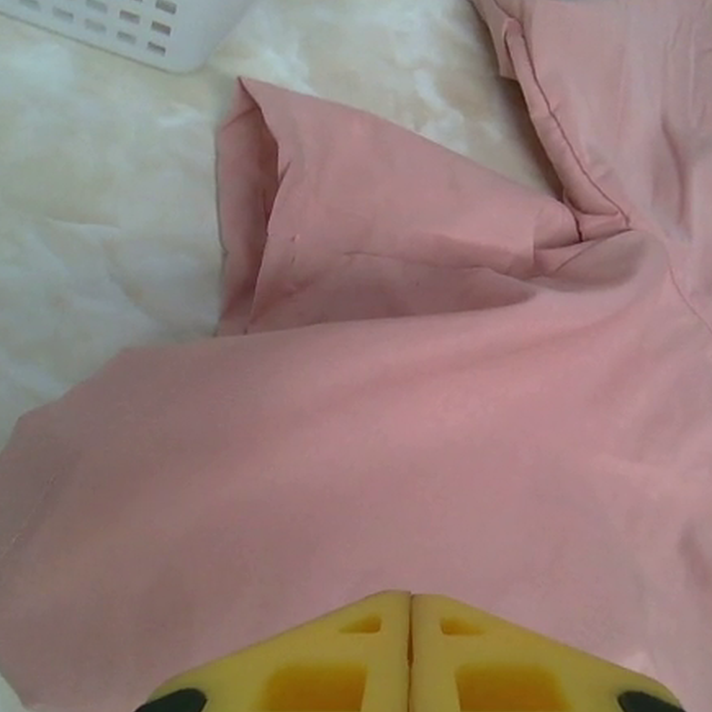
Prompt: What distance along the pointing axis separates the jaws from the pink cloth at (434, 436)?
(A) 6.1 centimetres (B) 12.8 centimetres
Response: B

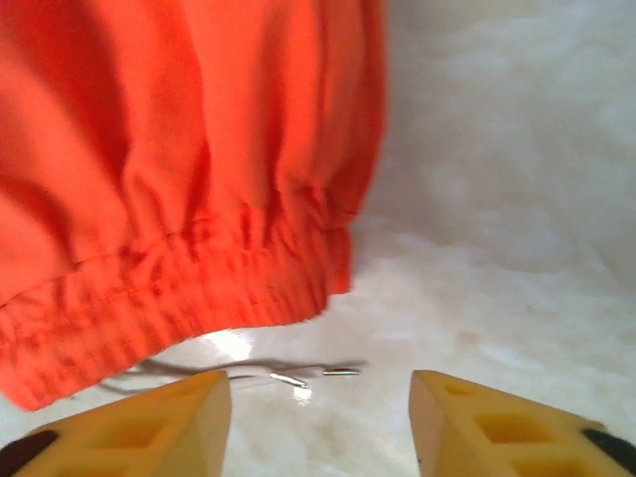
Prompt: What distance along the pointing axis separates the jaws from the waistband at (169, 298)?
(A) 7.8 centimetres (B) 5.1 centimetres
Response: B

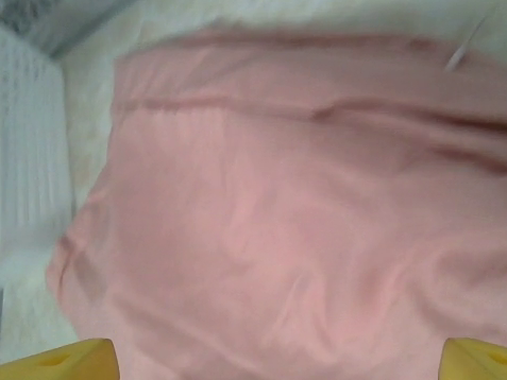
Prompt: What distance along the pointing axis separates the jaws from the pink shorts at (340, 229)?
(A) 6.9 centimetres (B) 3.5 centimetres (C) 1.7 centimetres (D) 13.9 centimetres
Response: D

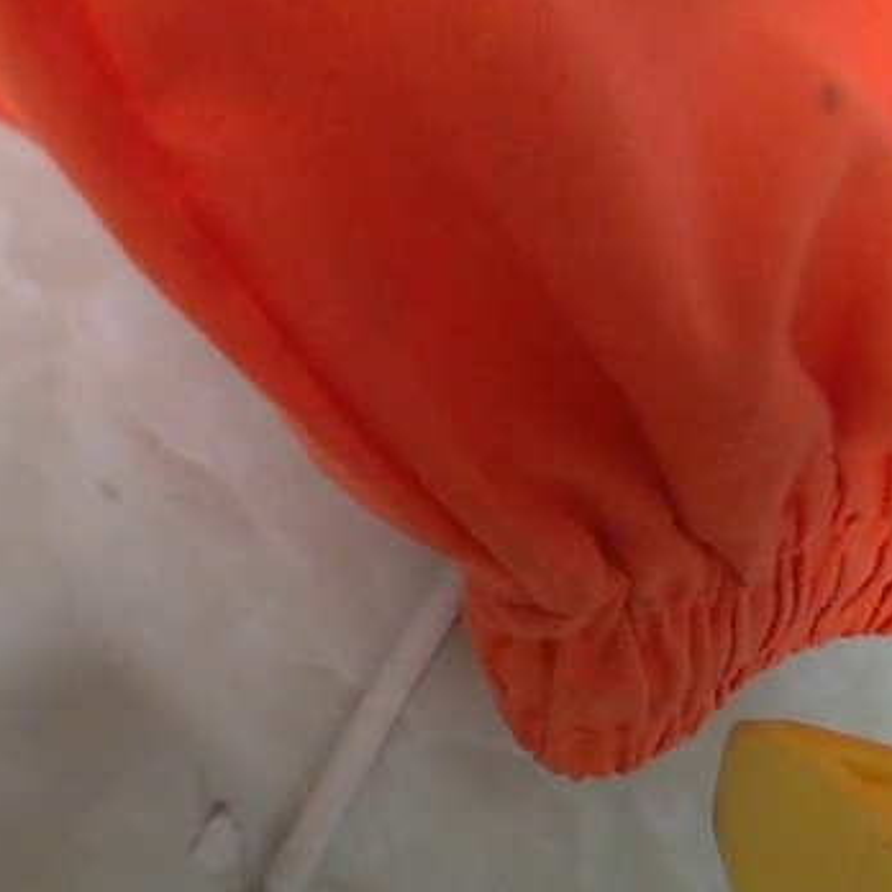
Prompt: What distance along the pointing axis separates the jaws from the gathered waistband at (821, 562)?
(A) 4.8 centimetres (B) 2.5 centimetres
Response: A

